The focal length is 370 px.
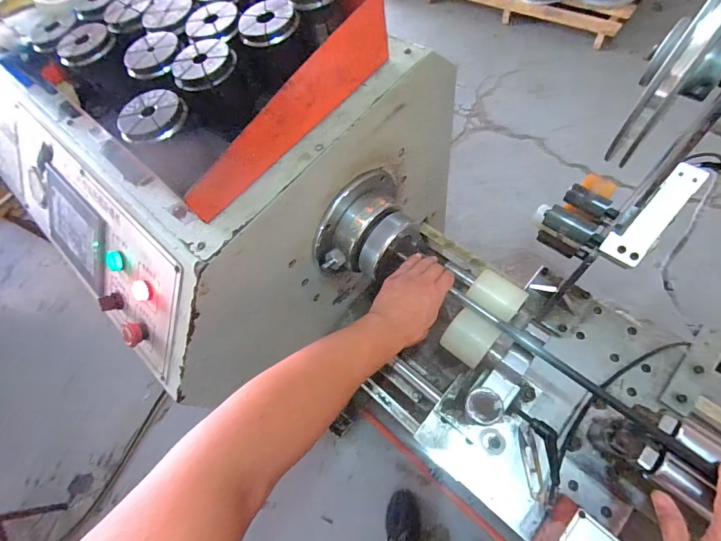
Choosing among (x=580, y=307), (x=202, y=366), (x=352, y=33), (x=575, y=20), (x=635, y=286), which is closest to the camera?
(x=352, y=33)

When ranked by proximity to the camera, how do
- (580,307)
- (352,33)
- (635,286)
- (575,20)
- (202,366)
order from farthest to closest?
(575,20) → (635,286) → (580,307) → (202,366) → (352,33)

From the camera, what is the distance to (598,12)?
1.935 meters

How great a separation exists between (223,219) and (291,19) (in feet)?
0.809

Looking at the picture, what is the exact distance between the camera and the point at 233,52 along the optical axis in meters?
0.418

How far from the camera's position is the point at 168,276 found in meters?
0.462

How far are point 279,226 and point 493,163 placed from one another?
4.968 feet

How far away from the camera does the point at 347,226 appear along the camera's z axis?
56.4 centimetres

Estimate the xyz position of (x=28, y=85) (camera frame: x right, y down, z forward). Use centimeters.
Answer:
(-54.4, -30.3, 60.2)

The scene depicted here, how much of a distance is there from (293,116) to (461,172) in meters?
1.484

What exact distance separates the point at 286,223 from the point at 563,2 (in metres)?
2.355

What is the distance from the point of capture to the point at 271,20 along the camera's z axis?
426mm

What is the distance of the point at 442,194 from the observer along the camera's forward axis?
2.852 feet

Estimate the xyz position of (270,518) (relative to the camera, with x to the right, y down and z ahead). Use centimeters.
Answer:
(-32.4, 88.8, 131.5)

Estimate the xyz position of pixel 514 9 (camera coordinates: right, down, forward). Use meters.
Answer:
(0.879, -1.488, 2.094)

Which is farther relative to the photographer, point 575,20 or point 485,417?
point 575,20

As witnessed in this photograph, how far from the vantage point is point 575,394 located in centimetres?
60.0

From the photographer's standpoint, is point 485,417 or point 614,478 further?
point 614,478

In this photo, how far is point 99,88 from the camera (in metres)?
0.489

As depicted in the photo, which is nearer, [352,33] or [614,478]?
[352,33]

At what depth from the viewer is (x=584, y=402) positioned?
589mm

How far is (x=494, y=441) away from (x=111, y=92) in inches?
29.92

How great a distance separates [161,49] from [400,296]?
42.2 centimetres
